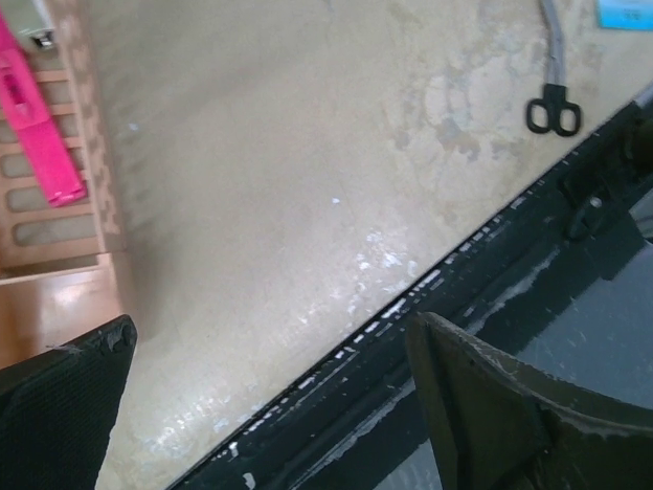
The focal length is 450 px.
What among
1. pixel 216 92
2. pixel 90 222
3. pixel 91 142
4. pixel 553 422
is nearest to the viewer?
pixel 553 422

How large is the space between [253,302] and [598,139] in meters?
0.369

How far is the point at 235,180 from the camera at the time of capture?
34.4cm

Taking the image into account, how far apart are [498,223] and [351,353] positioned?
0.180 meters

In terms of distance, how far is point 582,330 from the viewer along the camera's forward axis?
1.441 feet

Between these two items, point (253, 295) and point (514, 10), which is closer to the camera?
point (253, 295)

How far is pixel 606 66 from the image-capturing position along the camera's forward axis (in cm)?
45.8

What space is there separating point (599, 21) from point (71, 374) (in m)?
0.543

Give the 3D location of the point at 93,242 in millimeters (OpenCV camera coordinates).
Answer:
(-166, -2, 310)

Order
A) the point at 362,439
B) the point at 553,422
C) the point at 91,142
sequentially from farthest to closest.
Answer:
the point at 362,439
the point at 91,142
the point at 553,422

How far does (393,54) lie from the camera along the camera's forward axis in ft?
1.268

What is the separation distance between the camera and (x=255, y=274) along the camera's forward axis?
1.148 feet

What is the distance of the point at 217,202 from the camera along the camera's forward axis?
0.340 meters

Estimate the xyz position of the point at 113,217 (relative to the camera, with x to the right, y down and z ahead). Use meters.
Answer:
(-0.135, -0.018, 0.277)

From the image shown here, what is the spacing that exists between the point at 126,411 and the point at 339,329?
174 mm

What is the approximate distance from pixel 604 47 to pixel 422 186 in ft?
0.818

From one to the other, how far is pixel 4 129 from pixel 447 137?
1.129 ft

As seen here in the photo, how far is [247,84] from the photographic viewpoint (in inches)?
13.69

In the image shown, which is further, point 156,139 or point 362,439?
point 362,439

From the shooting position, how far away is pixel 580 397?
0.084 m

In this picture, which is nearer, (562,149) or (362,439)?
(362,439)

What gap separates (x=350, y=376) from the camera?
0.371 m

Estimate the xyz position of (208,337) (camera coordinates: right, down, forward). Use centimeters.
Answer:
(-9.0, 7.1, 33.8)
